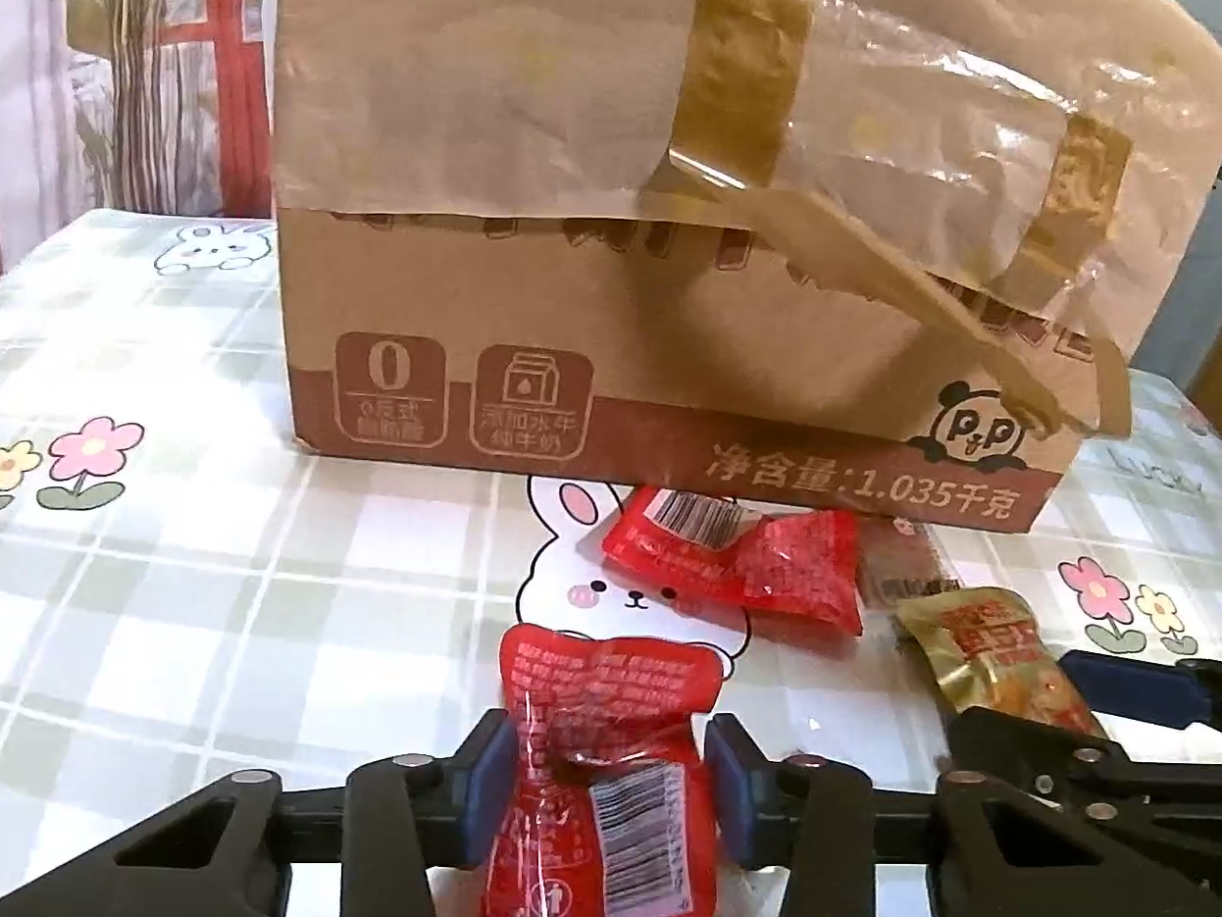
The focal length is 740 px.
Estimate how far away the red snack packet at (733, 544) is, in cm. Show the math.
Physical size ≈ 7.8 cm
Edges: (620, 518), (855, 574)
Size in the image = √((855 - 620)² + (574 - 518)²) = 242 px
Distance = focal length · physical size / size in the image = 740 · 7.8 / 242 = 23.9 cm
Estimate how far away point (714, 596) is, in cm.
22.2
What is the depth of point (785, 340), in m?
0.209
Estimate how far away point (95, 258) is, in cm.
33.3
